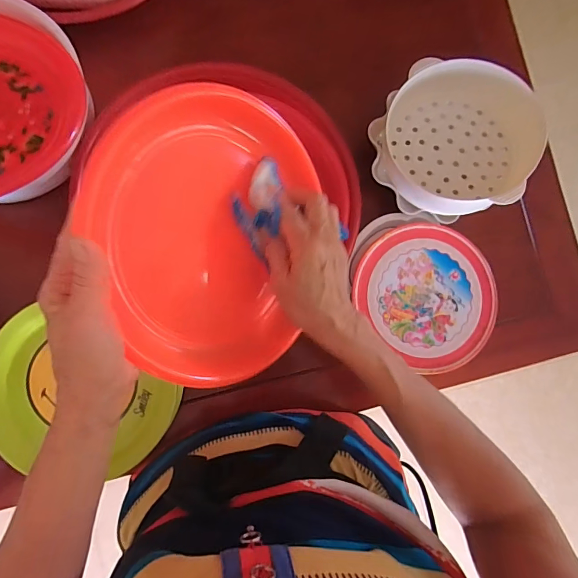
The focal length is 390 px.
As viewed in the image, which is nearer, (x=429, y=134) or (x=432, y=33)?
(x=429, y=134)

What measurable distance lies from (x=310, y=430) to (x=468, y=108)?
42.8 cm

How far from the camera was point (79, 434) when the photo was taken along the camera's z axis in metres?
0.250

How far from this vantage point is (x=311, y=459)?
34.4cm

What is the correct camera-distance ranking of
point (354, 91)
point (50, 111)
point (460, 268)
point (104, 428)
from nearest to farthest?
1. point (104, 428)
2. point (50, 111)
3. point (460, 268)
4. point (354, 91)

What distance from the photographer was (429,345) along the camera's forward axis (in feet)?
1.497

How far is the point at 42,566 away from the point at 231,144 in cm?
32.1

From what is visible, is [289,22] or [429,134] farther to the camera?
[289,22]

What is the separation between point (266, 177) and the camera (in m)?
0.352

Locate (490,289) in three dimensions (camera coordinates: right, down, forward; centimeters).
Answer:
(24.2, 0.1, 46.9)

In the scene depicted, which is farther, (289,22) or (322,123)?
(289,22)

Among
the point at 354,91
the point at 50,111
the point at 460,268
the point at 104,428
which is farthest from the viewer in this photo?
the point at 354,91

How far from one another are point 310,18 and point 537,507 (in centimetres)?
61.4

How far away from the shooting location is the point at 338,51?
537 millimetres

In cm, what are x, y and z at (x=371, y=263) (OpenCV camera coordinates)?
(9.6, -3.0, 45.7)

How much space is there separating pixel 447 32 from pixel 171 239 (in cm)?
50.2

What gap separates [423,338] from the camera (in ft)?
1.501

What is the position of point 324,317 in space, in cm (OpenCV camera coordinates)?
(2.9, 2.3, 32.1)

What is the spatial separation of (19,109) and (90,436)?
349mm

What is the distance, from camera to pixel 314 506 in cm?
30.1

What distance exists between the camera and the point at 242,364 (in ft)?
1.138

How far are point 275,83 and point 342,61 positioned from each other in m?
0.132

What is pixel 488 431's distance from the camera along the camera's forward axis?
4.114 feet
